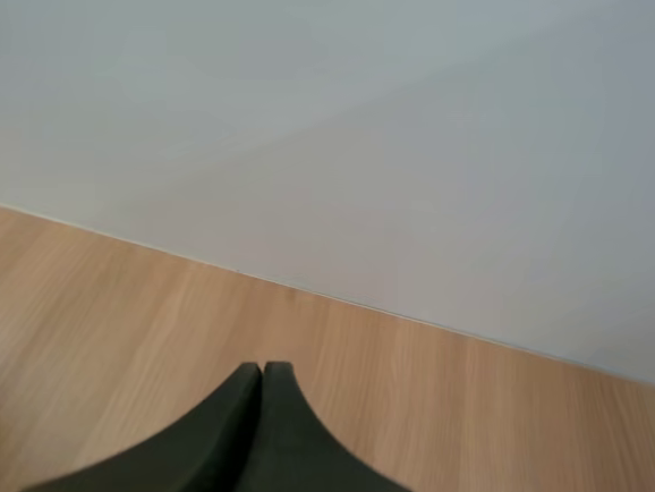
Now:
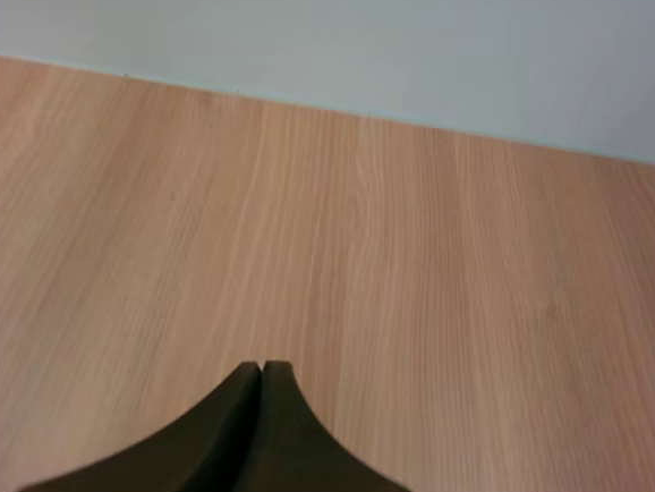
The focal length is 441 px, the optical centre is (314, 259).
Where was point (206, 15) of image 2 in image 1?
[300, 254]
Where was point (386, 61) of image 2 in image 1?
[420, 292]
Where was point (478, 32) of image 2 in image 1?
[484, 289]
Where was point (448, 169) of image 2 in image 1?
[459, 370]
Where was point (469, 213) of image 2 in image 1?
[470, 410]
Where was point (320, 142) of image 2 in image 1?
[367, 338]
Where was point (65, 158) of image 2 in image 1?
[196, 338]
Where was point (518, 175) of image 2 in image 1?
[513, 379]
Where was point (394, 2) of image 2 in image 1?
[426, 267]
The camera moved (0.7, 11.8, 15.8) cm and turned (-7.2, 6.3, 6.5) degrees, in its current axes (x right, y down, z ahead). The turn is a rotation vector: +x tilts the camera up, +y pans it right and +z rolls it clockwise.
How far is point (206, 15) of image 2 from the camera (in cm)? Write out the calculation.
Same point in image 1: (300, 254)
Lens distortion: small
Corrected for the turn = (300, 254) rotated by (7.2, -6.3, -6.5) degrees = (247, 202)
Parallax in y = 202 - 15 = 187 px
Pixels from centre = 202 - 259 = -57 px
Depth = (focal length * move down - pixels from centre * move ahead) / parallax = (441 * 11.8 - (-57) * 15.8) / 187 = (5203.8 - (-900.6)) / 187 = 6104.4 / 187 = 32.6 cm
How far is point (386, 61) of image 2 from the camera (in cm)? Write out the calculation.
Same point in image 1: (420, 292)
Lens distortion: small
Corrected for the turn = (420, 292) rotated by (7.2, -6.3, -6.5) degrees = (370, 227)
Parallax in y = 227 - 61 = 166 px
Pixels from centre = 227 - 259 = -32 px
Depth = (focal length * move down - pixels from centre * move ahead) / parallax = (441 * 11.8 - (-32) * 15.8) / 166 = (5203.8 - (-505.6)) / 166 = 5709.4 / 166 = 34.4 cm
